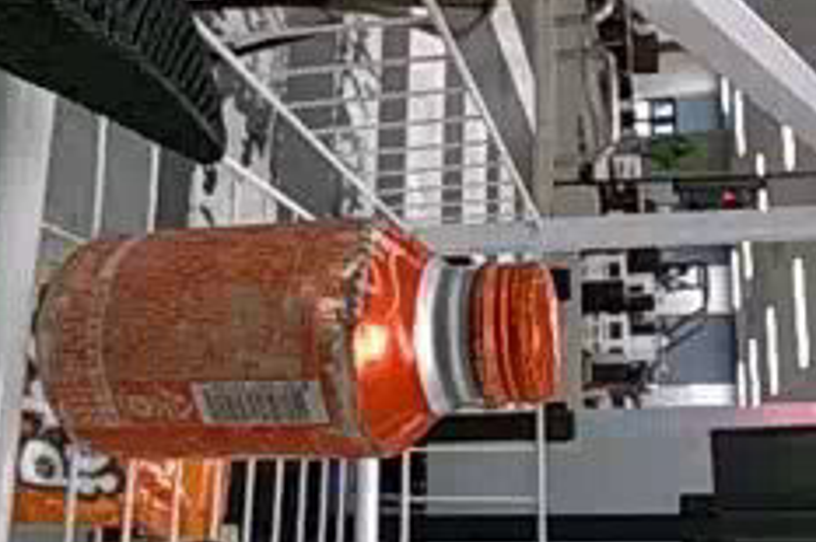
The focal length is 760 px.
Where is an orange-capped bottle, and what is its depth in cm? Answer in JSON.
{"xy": [285, 340], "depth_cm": 17.8}
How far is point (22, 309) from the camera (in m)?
0.190
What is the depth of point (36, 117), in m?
0.194
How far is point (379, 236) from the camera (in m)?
0.191
